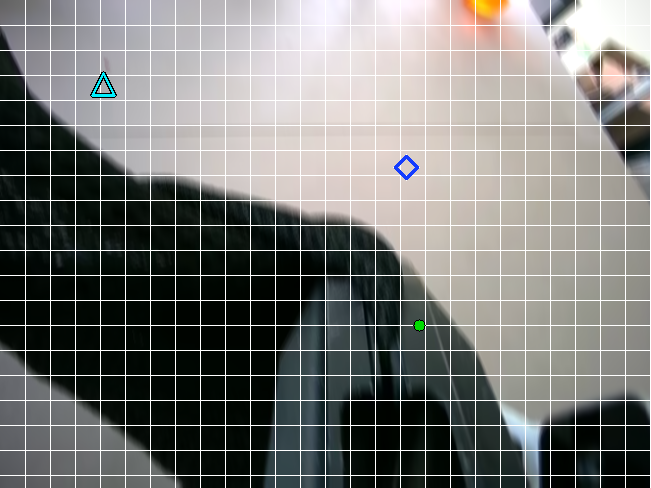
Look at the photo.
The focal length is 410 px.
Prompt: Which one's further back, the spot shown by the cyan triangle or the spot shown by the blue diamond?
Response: That's the spot shown by the blue diamond.

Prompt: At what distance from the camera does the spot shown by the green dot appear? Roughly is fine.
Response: About 67 millimetres from the camera.

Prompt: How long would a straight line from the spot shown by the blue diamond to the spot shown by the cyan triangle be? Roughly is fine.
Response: I'd say 208 millimetres.

